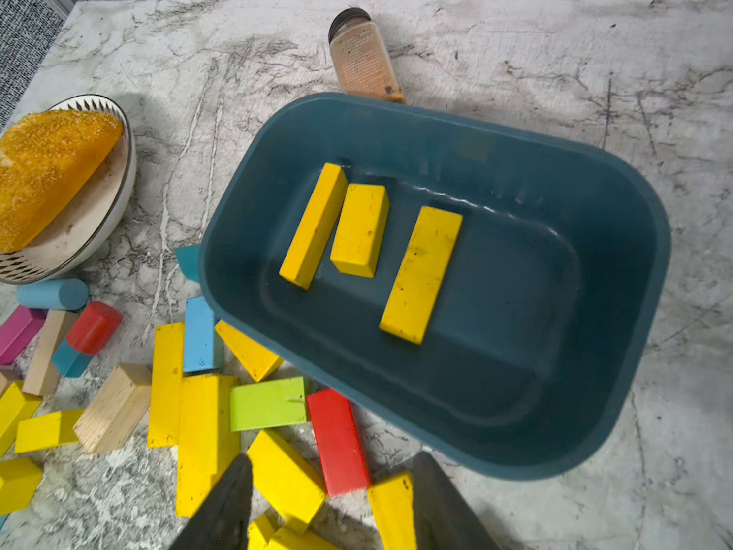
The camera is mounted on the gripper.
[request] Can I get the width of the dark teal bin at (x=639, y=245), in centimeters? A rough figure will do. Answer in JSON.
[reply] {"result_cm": 16}
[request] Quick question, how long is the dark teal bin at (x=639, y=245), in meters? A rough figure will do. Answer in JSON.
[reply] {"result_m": 0.25}
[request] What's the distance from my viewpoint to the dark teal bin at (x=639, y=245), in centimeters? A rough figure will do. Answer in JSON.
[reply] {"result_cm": 16}
